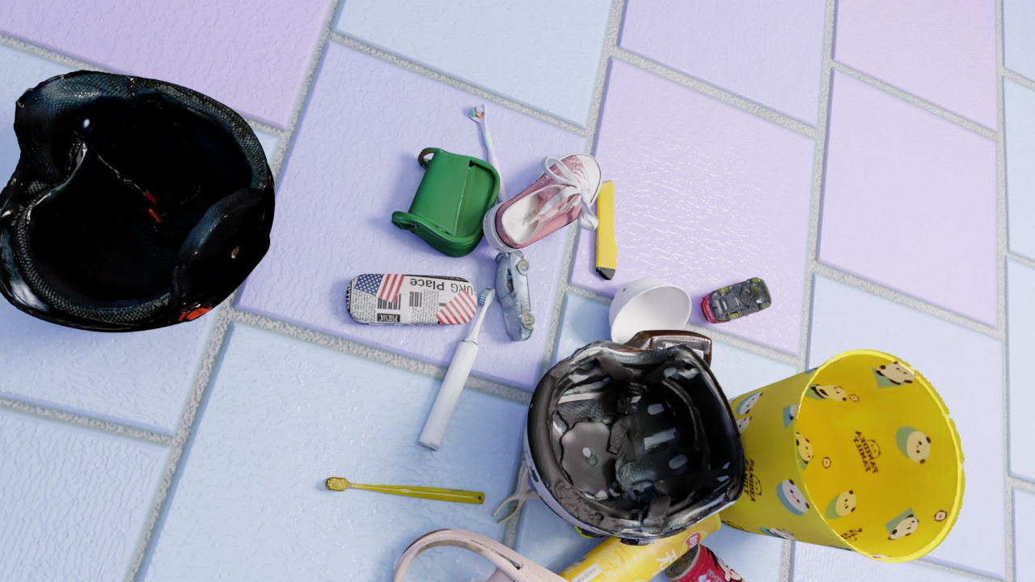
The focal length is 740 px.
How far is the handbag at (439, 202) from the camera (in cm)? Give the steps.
Edges: (474, 157), (433, 248)
True span parallel to the image plane ≈ 13.0 cm
Apparent span = √((474 − 433)² + (248 − 157)²) = 100 px
Depth = focal length × true span ÷ apparent span = 740 × 13.0 ÷ 100 = 96.2 cm
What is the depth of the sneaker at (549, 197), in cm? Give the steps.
Edges: (484, 218), (600, 186)
True span parallel to the image plane ≈ 15.8 cm
Apparent span = √((600 − 484)² + (218 − 186)²) = 120 px
Depth = focal length × true span ÷ apparent span = 740 × 15.8 ÷ 120 = 97.4 cm
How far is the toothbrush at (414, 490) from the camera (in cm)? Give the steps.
Edges: (324, 483), (485, 498)
True span parallel to the image plane ≈ 18.9 cm
Apparent span = √((485 − 324)² + (498 − 483)²) = 162 px
Depth = focal length × true span ÷ apparent span = 740 × 18.9 ÷ 162 = 86.3 cm
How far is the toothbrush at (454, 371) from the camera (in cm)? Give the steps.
Edges: (493, 289), (427, 447)
True span parallel to the image plane ≈ 21.4 cm
Apparent span = √((493 − 427)² + (447 − 289)²) = 171 px
Depth = focal length × true span ÷ apparent span = 740 × 21.4 ÷ 171 = 92.6 cm
